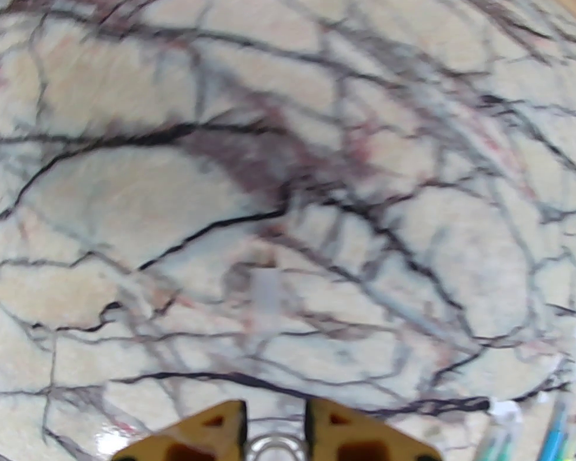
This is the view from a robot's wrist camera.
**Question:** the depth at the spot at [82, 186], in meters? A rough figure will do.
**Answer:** It's roughly 0.20 m from the lens.

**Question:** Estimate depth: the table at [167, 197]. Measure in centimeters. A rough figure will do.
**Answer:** I'd say 21 cm.

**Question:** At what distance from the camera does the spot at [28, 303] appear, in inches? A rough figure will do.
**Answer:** It's 7 in away.

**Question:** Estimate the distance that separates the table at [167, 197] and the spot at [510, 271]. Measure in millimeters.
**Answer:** Around 237 mm, point to point.

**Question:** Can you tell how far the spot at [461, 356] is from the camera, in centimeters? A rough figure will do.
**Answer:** The depth is 24 cm.

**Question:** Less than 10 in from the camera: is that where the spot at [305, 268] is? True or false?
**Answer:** True

